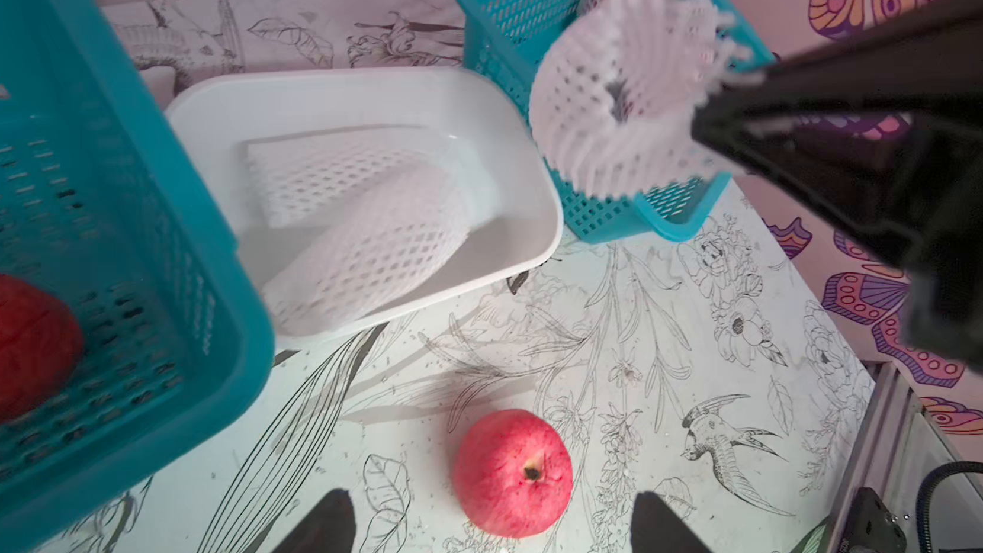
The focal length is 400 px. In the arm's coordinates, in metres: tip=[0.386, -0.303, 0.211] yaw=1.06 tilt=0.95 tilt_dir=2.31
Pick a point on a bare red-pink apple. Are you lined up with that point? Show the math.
Bare red-pink apple: pixel (512, 476)
Going straight down, the gripper lands at: (375, 488)
Gap right in the image ~ 0.067 m
Gap up in the image ~ 0.007 m
Image right, in the arm's axes = (cos(yaw), sin(yaw)) = (cos(1.06), sin(1.06)) = (0.489, 0.872)
Image up, in the arm's axes = (-sin(yaw), cos(yaw)) = (-0.872, 0.489)
Move = gap right * image right + gap up * image up = 0.067 * (0.489, 0.872) + 0.007 * (-0.872, 0.489) = (0.027, 0.062) m
New position = tip + move = (0.386, -0.303) + (0.027, 0.062) = (0.413, -0.241) m
Length of the move = sqrt(0.027**2 + 0.062**2) = 0.068 m
Lined up (within 0.02 m)? 0.068 >= 0.02, so no
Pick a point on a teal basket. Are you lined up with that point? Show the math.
Teal basket: pixel (82, 208)
Going straight down, the gripper lands at: (375, 488)
Gap right in the image ~ -0.191 m
Gap up in the image ~ 0.146 m
Image right, in the arm's axes = (cos(yaw), sin(yaw)) = (cos(1.06), sin(1.06)) = (0.489, 0.872)
Image up, in the arm's axes = (-sin(yaw), cos(yaw)) = (-0.872, 0.489)
Move = gap right * image right + gap up * image up = -0.191 * (0.489, 0.872) + 0.146 * (-0.872, 0.489) = (-0.221, -0.095) m
New position = tip + move = (0.386, -0.303) + (-0.221, -0.095) = (0.165, -0.398) m
Length of the move = sqrt((-0.221)**2 + (-0.095)**2) = 0.241 m
Lined up (within 0.02 m)? 0.241 >= 0.02, so no
